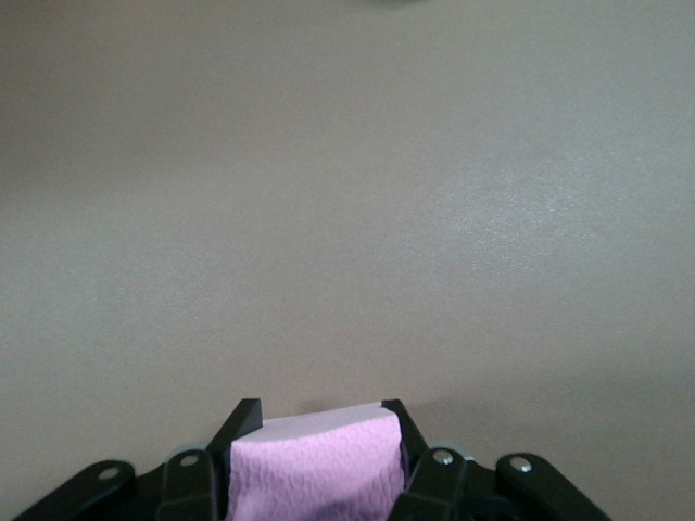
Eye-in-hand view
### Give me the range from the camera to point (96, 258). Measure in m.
About 0.202 meters.

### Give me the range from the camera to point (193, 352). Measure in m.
About 0.192 meters.

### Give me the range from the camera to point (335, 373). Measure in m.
About 0.188 meters.

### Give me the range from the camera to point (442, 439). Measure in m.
About 0.181 meters.

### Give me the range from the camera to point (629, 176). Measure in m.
About 0.201 meters.

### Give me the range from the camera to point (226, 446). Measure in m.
About 0.126 meters.

